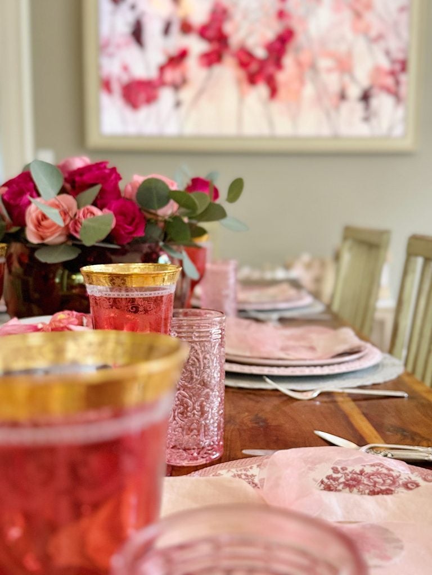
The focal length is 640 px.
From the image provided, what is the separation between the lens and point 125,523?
27cm

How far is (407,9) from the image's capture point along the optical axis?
9.98 feet

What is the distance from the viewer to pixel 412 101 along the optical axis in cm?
311

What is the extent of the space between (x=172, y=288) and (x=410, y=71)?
114 inches

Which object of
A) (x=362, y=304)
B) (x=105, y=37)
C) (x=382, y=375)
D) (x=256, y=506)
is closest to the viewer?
(x=256, y=506)

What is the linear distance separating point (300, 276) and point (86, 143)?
120cm

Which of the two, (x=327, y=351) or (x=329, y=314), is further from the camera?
(x=329, y=314)

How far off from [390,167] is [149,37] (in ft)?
4.34

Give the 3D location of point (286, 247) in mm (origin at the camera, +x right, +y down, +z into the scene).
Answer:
(348, -198, 3156)

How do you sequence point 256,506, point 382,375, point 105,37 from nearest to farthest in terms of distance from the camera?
point 256,506 < point 382,375 < point 105,37

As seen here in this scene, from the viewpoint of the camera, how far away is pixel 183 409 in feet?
1.97

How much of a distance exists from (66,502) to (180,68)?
9.84 ft

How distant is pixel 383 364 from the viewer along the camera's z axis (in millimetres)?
1004

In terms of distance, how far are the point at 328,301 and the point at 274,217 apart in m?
0.53

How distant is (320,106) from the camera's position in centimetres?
308

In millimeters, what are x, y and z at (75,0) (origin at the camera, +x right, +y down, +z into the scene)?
(-663, -1353, 3010)

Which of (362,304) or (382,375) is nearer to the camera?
(382,375)

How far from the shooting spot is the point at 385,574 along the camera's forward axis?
363 mm

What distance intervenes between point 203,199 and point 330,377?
1.07 feet

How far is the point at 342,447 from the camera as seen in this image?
0.59 metres

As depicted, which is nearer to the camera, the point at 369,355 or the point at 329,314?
the point at 369,355

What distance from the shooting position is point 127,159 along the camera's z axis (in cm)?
309

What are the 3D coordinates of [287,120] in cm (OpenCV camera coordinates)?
(34, -80, 307)
